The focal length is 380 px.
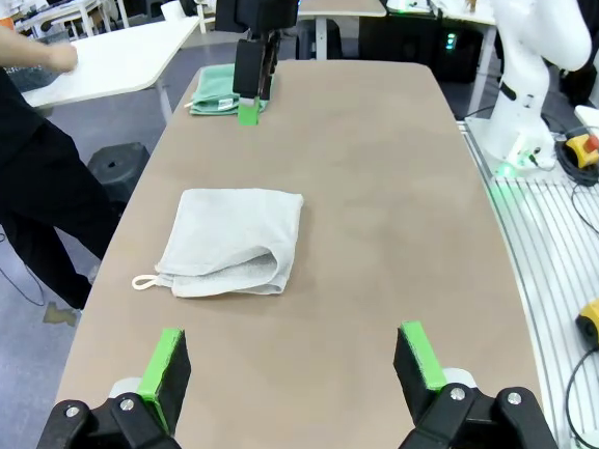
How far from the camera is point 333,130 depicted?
0.697 meters

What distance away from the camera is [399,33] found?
1.699 meters

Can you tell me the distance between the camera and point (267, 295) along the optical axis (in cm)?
47.0

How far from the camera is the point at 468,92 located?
246.5 centimetres

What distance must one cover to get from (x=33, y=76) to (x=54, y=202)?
0.574m

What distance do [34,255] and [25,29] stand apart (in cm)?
338.6

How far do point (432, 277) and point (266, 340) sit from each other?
0.231m

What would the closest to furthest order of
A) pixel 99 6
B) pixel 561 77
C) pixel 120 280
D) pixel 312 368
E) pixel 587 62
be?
pixel 312 368 < pixel 120 280 < pixel 587 62 < pixel 561 77 < pixel 99 6

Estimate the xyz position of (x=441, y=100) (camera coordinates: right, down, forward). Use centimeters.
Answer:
(31.7, -27.8, 77.0)

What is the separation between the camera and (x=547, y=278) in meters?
0.620

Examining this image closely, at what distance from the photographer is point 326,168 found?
2.051 feet

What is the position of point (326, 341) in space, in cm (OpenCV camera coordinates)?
(3.2, 13.7, 42.5)

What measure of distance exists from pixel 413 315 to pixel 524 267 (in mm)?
359

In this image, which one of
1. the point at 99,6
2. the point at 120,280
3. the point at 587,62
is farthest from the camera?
the point at 99,6

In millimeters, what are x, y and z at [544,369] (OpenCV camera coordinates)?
(413, 241, 504)

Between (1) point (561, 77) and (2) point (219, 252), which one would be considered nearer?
(2) point (219, 252)

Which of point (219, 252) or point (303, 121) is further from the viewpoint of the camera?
point (303, 121)

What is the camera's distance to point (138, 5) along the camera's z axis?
3565 mm

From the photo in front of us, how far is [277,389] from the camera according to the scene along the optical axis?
0.388 m

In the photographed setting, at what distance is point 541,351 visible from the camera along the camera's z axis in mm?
528

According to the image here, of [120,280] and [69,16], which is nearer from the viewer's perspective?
[120,280]

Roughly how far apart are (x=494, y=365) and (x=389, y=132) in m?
0.462

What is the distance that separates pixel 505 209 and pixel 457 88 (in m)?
2.150
